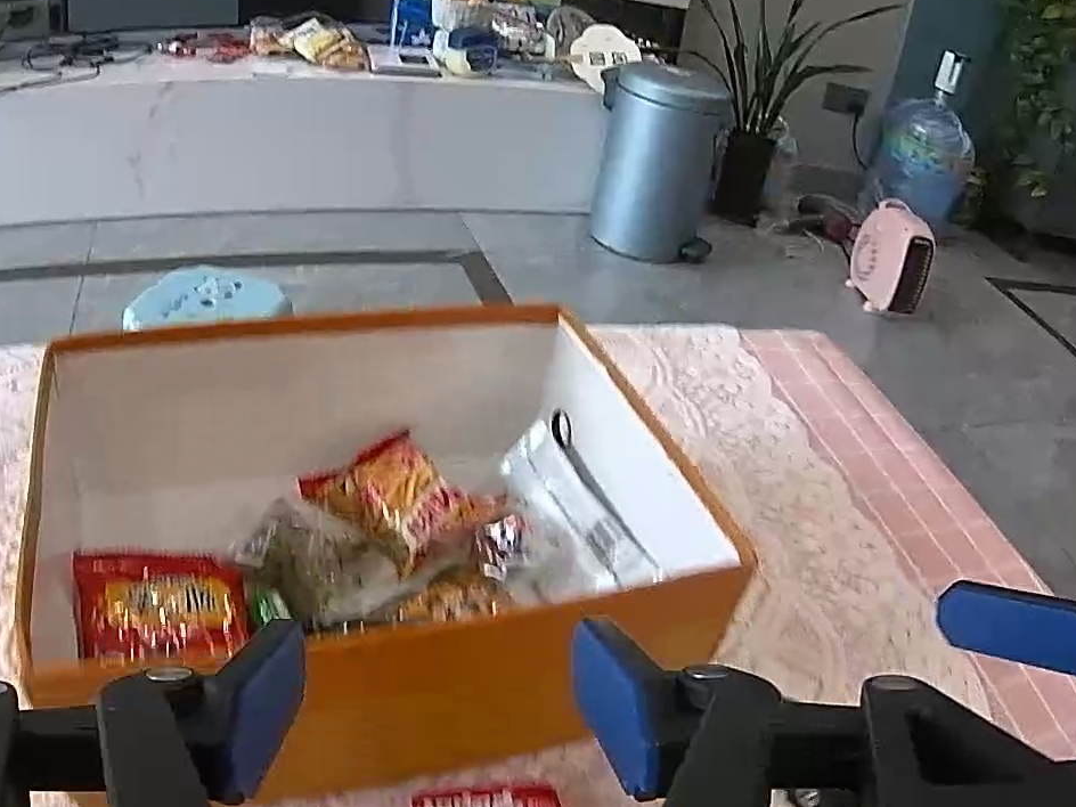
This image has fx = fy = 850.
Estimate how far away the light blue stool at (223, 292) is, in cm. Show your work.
True size ≈ 21.6 cm
Edge pixels: (133, 301), (279, 288)
Size in the image = √((279 − 133)² + (301 − 288)²) = 147 px
Depth = focal length × true size ÷ size in the image = 850 × 21.6 ÷ 147 = 124.9 cm
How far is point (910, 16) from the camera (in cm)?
204.3
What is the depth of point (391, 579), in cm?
44.7
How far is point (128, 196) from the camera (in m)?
1.68
